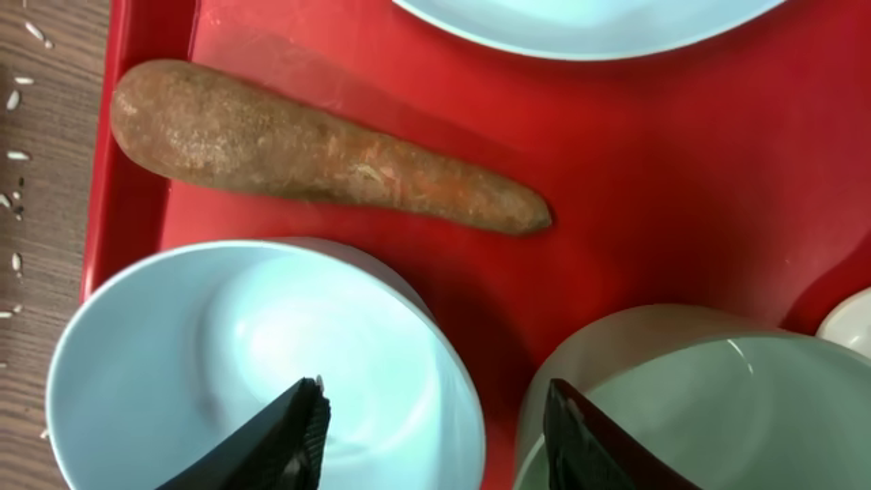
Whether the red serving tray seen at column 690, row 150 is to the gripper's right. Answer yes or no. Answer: yes
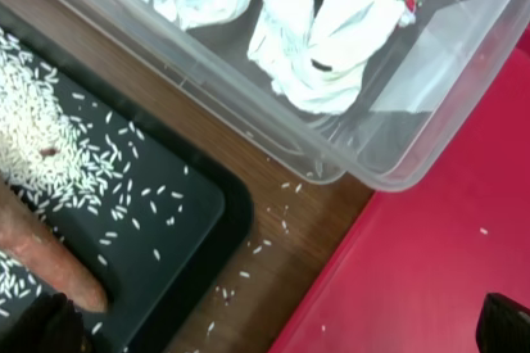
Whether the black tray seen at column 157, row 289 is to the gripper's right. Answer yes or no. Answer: no
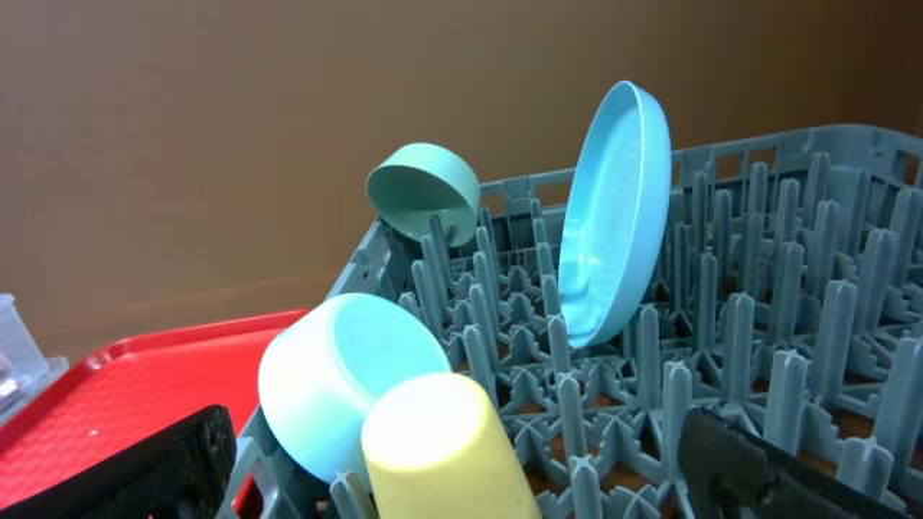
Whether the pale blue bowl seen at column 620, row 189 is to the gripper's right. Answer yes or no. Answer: yes
